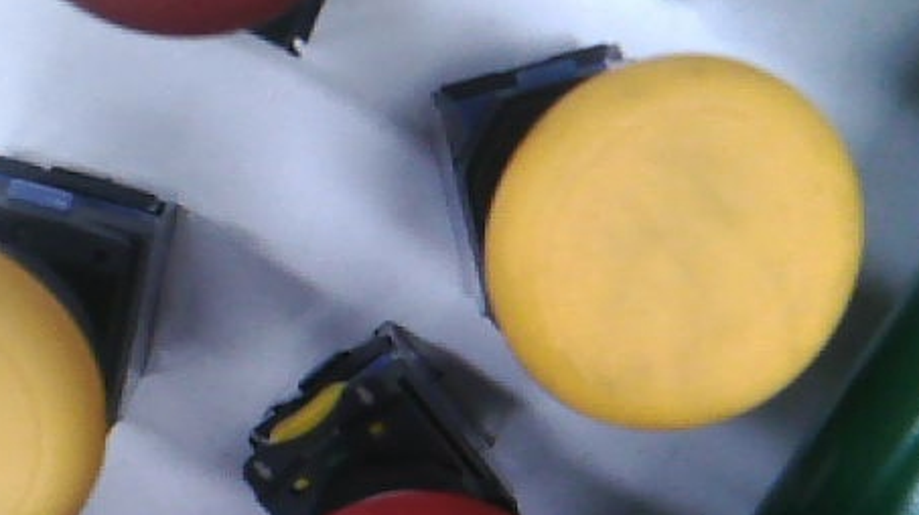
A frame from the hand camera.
Query: Within the frame, could more equal-width items be lined up side by side to the left of the yellow button at 674,242 than to its right?
Result: Yes.
Query: For someone looking through this camera's viewfinder, is the yellow button at 674,242 on their right or left?
Result: Right.
